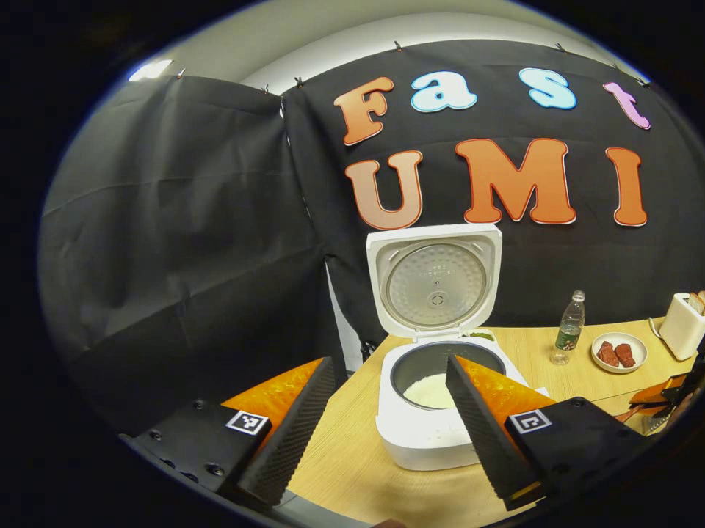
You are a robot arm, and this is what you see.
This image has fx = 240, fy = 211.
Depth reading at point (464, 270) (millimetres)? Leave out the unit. 397
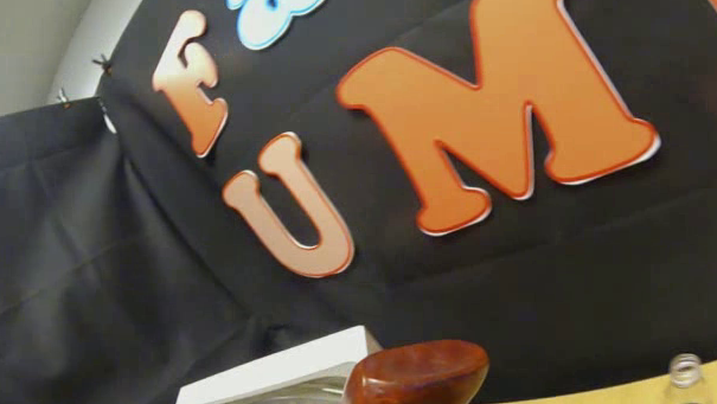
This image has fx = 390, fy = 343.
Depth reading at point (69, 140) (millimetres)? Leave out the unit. 854
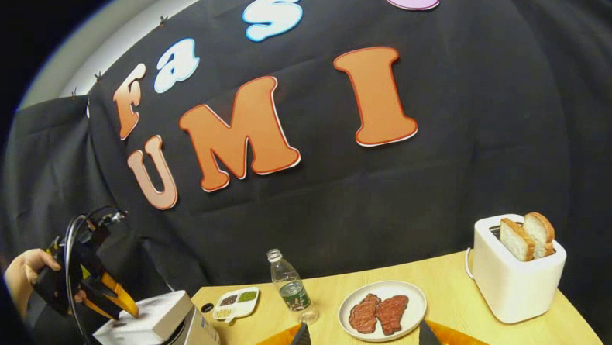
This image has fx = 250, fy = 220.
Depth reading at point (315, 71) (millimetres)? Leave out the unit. 616
